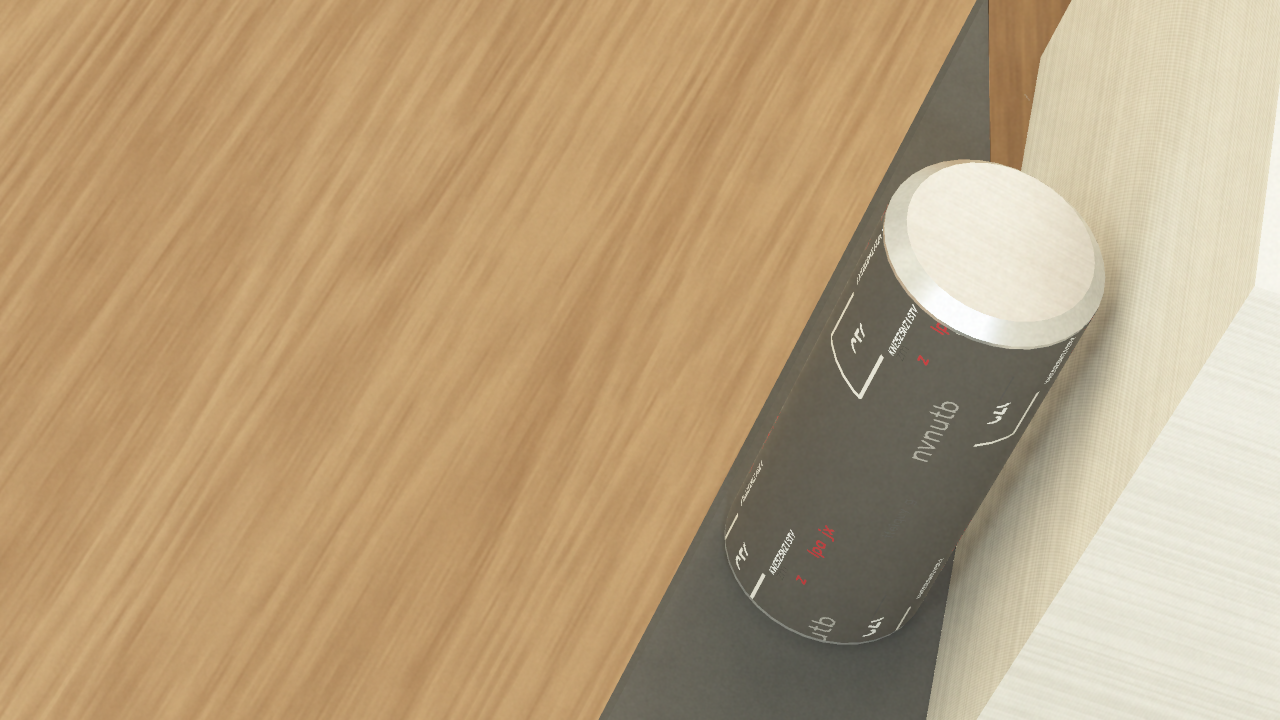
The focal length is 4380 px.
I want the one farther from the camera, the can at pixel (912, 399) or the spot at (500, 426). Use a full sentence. Measured from the camera, the farther of the can at pixel (912, 399) and the spot at (500, 426) is the spot at (500, 426).
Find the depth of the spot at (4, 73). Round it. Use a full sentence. Along the camera's viewing axis, the spot at (4, 73) is 2.2 meters out.
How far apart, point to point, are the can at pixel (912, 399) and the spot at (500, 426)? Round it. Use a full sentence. Going straight from the can at pixel (912, 399) to the spot at (500, 426) covers 1.2 meters.
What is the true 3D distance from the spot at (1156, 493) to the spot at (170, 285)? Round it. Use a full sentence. Taking depth into account, the spot at (1156, 493) and the spot at (170, 285) are 1.3 meters apart.
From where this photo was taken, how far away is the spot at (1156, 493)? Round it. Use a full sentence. The camera sees the spot at (1156, 493) at a depth of 0.9 meters.
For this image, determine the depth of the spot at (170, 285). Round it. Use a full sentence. The depth of the spot at (170, 285) is 2.1 meters.
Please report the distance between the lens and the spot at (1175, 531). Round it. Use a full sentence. From the lens, the spot at (1175, 531) is about 0.9 meters away.
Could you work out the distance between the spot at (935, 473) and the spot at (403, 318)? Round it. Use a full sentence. The spot at (935, 473) and the spot at (403, 318) sit about 1.2 meters from each other.
